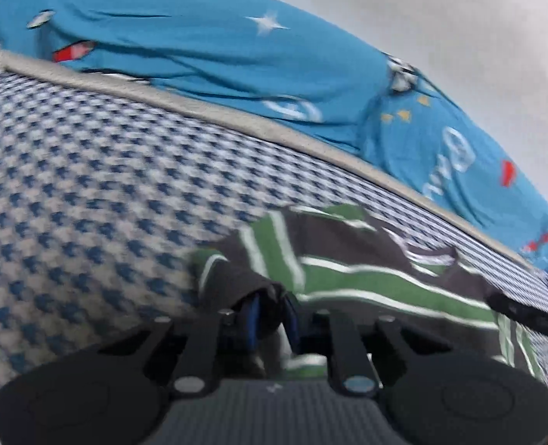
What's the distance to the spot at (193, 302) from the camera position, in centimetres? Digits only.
18.4
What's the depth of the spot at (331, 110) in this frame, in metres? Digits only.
0.369
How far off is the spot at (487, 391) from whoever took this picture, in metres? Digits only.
0.046
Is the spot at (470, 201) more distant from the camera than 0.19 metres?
yes
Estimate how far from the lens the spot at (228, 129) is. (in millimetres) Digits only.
346
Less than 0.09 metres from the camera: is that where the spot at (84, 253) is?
no
